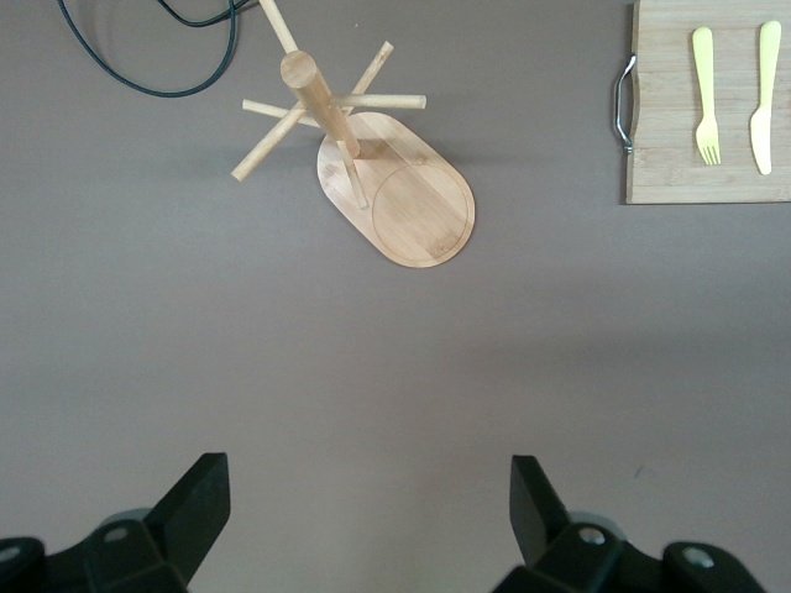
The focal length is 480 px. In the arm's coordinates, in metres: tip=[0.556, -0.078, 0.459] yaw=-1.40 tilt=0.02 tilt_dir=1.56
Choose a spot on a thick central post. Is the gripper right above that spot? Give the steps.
Thick central post: at (300, 73)
Where the gripper would land: (399, 319)
Gap right in the image ~ -0.055 m
Gap up in the image ~ 0.200 m
Image right, in the arm's axes = (cos(yaw), sin(yaw)) = (cos(-1.40), sin(-1.40)) = (0.170, -0.985)
Image up, in the arm's axes = (-sin(yaw), cos(yaw)) = (0.985, 0.170)
Move = gap right * image right + gap up * image up = -0.055 * (0.170, -0.985) + 0.200 * (0.985, 0.170) = (0.188, 0.088) m
Goal = tip + move = (0.556, -0.078) + (0.188, 0.088) = (0.744, 0.010) m
Length of the move = sqrt(0.188**2 + 0.088**2) = 0.208 m
Lined up (within 0.02 m)? 0.208 >= 0.02, so no
